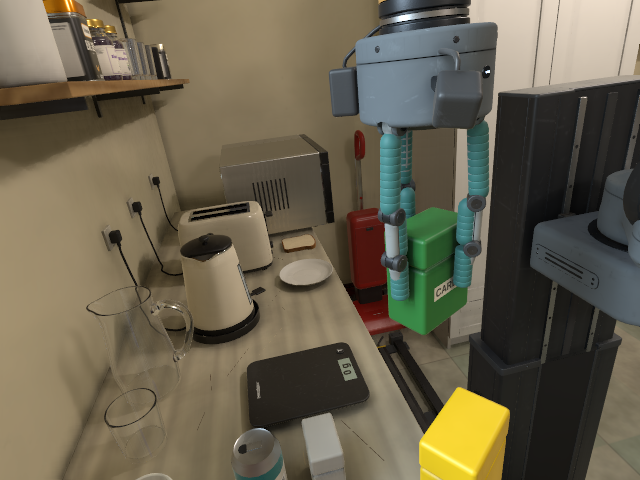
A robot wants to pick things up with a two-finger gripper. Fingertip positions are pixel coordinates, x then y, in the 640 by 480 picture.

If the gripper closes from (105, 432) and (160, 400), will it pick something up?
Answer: Yes

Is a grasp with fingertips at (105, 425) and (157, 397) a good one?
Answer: Yes

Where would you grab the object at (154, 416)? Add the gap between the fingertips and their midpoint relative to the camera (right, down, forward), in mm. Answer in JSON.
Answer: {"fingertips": [[107, 435], [163, 405]], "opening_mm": 90, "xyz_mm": [-306, 300, 651]}

